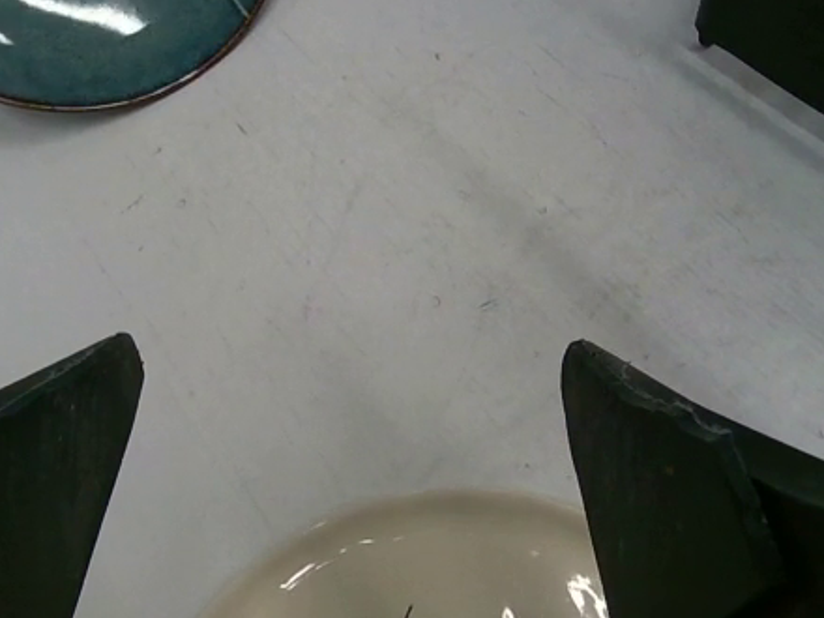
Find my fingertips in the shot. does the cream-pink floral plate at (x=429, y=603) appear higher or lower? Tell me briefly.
The cream-pink floral plate at (x=429, y=603) is lower in the shot.
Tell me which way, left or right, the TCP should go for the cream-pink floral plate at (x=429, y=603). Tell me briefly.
To grasp the cream-pink floral plate at (x=429, y=603), the jaws have to slide right.
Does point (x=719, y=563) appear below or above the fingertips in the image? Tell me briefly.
Point (x=719, y=563) appears below the fingertips in the image.
